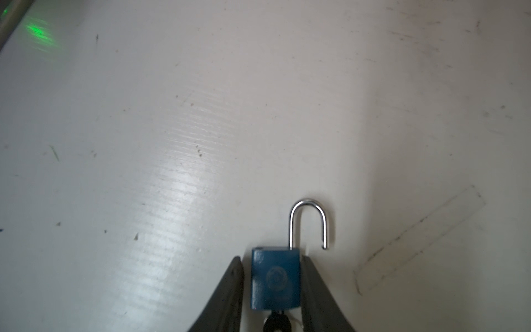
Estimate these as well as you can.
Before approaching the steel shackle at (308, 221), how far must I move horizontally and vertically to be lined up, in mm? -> 22mm to the right and 12mm up, roughly.
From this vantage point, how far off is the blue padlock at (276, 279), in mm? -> Looks like 89mm.
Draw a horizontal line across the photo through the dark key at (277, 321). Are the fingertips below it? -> No.
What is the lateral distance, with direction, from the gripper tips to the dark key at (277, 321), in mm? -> Approximately 3mm to the right.
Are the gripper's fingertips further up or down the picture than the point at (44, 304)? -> The gripper's fingertips are further up in the picture.
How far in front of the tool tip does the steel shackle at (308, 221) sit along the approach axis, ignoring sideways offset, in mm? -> About 17mm along the axis.
